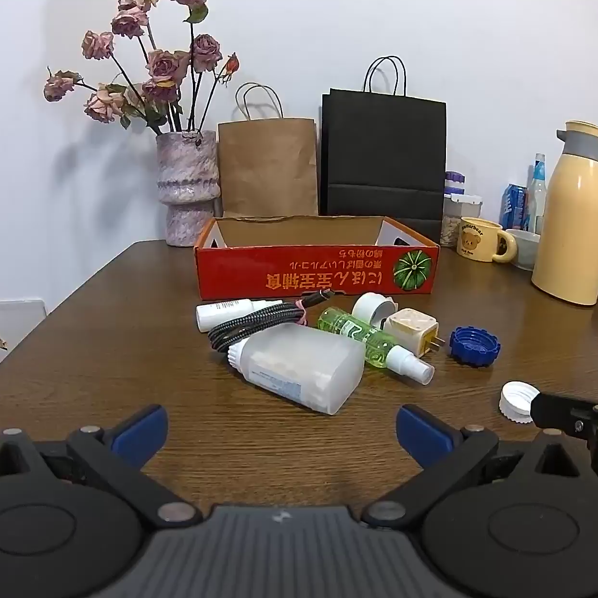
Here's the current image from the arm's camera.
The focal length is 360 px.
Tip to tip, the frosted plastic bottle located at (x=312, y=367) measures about 4.1 inches.
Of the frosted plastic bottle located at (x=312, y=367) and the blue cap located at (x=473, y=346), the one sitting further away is the blue cap.
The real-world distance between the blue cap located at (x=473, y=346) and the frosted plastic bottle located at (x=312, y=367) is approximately 6.8 inches.
